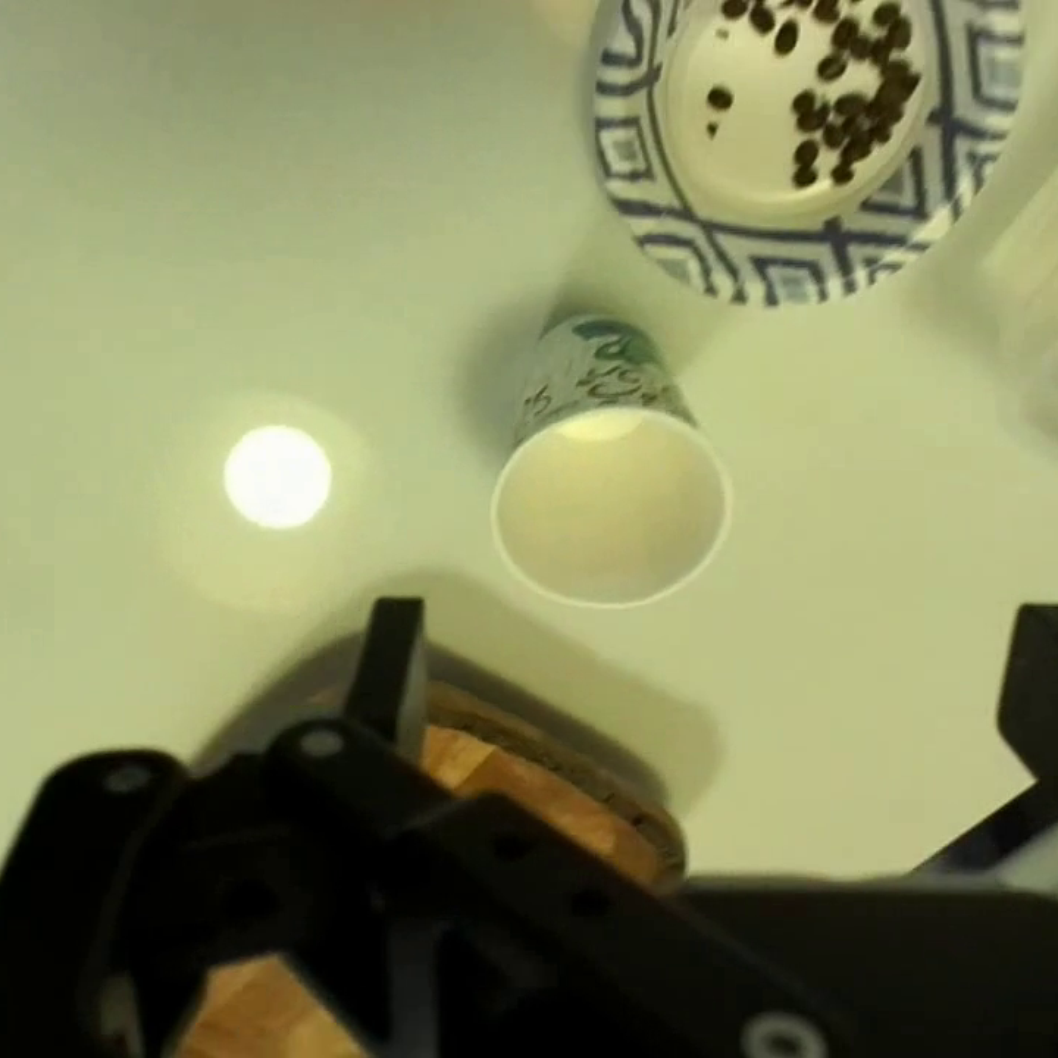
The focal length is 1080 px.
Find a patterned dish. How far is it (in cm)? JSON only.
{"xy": [795, 272], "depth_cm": 42.7}
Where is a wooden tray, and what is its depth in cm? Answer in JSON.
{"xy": [523, 767], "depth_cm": 57.3}
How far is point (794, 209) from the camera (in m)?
0.432
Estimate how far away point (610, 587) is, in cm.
42.9
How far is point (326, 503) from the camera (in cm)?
53.1
